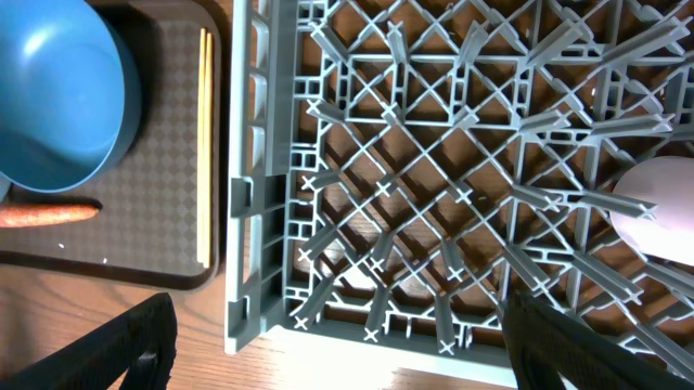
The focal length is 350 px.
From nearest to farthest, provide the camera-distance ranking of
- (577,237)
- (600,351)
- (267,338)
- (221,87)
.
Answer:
(600,351)
(577,237)
(221,87)
(267,338)

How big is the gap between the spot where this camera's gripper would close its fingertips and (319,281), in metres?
0.264

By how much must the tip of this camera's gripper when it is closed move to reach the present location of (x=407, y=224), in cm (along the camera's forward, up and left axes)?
(22.3, 0.7, -5.7)

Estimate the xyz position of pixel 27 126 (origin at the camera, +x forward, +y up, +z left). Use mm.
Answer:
(395, 76, 358)

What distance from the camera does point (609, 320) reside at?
0.298 m

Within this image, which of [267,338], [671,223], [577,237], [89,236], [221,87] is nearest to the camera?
[671,223]

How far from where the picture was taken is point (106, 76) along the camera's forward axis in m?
0.377

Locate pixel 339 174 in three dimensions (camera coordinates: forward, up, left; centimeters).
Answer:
(33.8, 1.8, 0.3)

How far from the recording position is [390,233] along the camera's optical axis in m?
0.316

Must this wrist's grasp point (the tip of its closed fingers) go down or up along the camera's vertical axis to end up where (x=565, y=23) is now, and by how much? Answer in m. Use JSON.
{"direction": "up", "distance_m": 0.138}

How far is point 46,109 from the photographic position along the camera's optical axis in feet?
1.299

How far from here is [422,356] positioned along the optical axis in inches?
12.33

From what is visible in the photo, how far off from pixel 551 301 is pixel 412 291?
118mm

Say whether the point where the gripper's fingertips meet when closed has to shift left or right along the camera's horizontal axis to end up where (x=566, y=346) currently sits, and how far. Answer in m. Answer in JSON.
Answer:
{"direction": "right", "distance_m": 0.047}

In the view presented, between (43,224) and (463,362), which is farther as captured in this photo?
(43,224)

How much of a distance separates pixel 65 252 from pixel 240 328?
0.293 metres

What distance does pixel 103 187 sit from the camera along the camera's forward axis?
0.399m

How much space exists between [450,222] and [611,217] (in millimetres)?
123

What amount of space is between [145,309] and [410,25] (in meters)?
0.300

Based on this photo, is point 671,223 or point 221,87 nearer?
point 671,223

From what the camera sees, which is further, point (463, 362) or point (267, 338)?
point (267, 338)

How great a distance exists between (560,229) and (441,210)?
98mm

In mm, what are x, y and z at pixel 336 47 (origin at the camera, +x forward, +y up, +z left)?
(274, 114, 5)

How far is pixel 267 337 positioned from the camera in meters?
0.343

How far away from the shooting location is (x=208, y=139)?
35.5 centimetres

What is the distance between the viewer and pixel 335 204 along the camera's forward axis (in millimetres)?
344

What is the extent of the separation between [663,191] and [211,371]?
448 millimetres
